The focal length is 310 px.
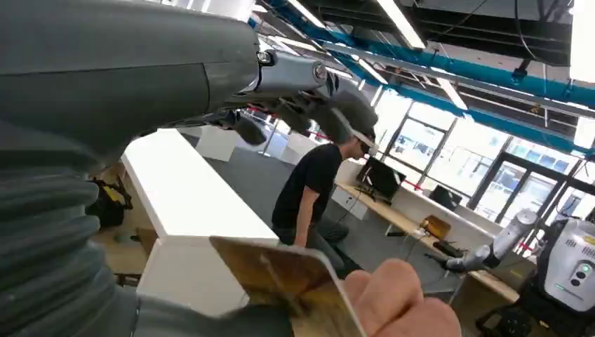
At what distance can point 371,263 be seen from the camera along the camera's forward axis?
280.1 cm

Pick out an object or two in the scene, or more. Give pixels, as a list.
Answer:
- card (288,281)
